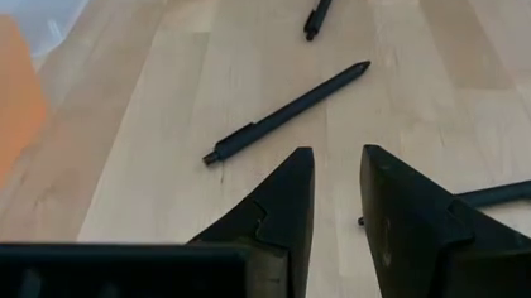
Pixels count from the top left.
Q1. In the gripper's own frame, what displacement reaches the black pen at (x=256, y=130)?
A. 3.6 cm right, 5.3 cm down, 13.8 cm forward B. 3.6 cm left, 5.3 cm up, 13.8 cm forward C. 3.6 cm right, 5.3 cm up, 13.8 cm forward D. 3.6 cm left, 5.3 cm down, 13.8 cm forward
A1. D

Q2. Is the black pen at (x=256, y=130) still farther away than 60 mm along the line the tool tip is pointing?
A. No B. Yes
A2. B

